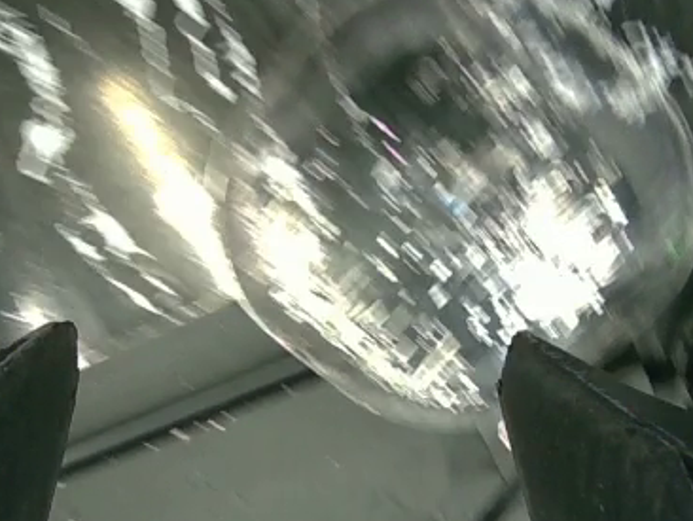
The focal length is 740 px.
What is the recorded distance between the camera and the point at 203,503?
0.30m

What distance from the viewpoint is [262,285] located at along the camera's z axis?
0.858 feet

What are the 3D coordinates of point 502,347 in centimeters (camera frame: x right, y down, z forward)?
(5.1, 2.9, 25.1)

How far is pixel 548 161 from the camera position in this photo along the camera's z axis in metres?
0.23

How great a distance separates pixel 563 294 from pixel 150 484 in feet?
0.59

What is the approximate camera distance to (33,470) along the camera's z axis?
0.12 m

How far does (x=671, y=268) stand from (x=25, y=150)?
218 millimetres

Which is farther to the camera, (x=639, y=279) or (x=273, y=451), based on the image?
(x=273, y=451)

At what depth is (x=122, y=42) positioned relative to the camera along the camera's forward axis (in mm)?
232

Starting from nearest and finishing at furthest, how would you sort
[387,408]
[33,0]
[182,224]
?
[33,0] < [182,224] < [387,408]

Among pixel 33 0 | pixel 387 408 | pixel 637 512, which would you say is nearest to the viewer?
pixel 637 512

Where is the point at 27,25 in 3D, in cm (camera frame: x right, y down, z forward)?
(-10.3, -7.6, 23.1)

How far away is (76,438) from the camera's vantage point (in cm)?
30.1

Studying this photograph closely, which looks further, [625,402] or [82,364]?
[82,364]

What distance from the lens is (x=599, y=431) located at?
10.5cm

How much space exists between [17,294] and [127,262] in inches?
1.85

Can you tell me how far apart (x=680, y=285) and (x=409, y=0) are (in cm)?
12.4

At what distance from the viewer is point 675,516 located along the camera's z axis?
85 millimetres

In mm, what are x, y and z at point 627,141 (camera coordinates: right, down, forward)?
(86, -37, 232)

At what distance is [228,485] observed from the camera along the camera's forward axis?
0.30 meters

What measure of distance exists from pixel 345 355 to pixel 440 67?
0.10m

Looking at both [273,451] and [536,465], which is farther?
[273,451]

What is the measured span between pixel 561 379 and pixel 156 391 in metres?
0.20
